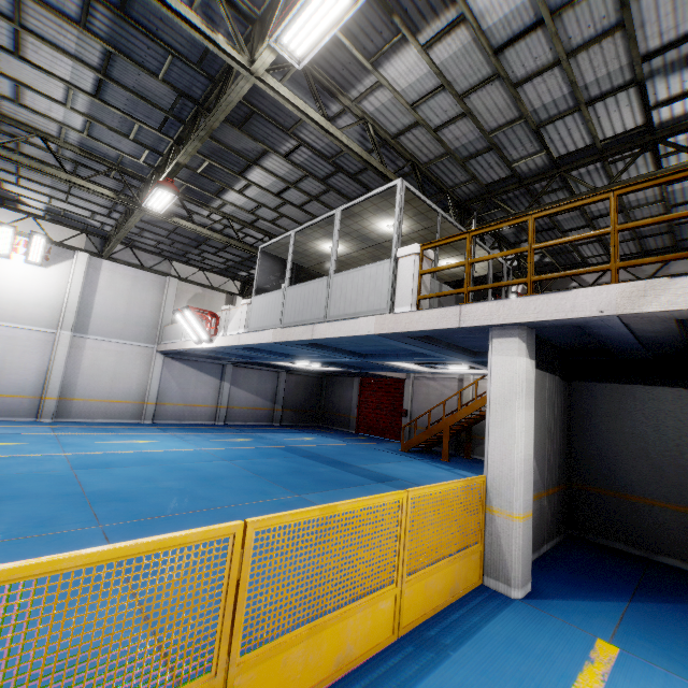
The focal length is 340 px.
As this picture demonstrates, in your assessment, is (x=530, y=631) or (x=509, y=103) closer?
(x=530, y=631)

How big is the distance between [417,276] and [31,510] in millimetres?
8054

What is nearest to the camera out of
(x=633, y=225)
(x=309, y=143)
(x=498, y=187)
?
(x=633, y=225)

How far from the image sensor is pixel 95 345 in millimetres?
16859

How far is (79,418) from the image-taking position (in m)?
16.3

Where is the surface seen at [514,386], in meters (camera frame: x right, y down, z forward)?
(2.53, 0.63, 5.11)

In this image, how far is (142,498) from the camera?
7062 millimetres

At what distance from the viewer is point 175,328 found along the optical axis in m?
17.2

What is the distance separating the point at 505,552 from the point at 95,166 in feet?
50.2

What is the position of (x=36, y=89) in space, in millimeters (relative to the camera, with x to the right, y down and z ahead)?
(-7596, -6270, 8484)

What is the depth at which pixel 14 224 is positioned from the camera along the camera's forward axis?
49.5 ft

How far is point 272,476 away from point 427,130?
10008 mm

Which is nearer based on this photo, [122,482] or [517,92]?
[517,92]

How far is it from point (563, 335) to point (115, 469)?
35.8 ft

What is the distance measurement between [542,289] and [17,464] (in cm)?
1999

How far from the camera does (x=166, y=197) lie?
10156 mm

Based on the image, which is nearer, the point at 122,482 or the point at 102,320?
the point at 122,482

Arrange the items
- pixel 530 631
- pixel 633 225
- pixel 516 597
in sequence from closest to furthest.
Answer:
1. pixel 530 631
2. pixel 633 225
3. pixel 516 597

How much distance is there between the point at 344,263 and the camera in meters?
12.3

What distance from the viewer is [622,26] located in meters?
5.83

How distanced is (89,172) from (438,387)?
1809 centimetres

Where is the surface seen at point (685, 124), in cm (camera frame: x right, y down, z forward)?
(753, -485, 759)

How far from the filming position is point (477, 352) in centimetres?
909
